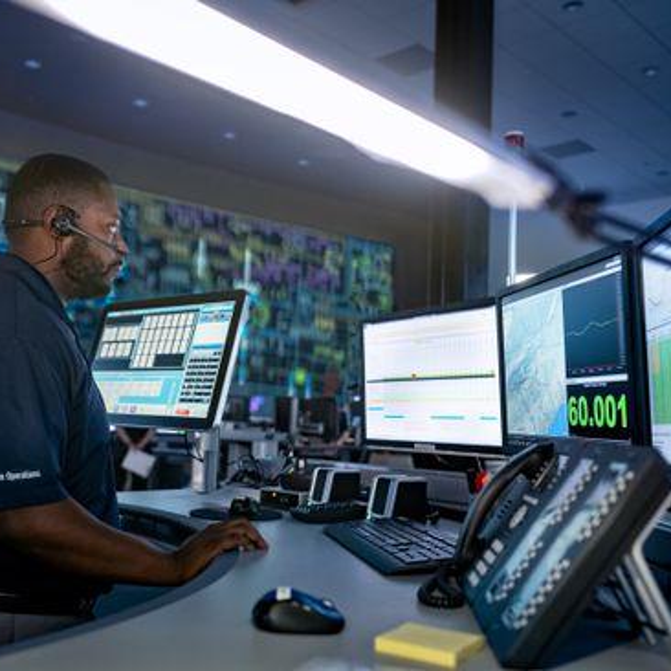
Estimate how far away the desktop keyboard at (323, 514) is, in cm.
151.0
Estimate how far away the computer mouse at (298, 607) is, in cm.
72.6
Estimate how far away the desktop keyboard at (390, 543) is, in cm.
113.2
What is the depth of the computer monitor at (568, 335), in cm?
123.7
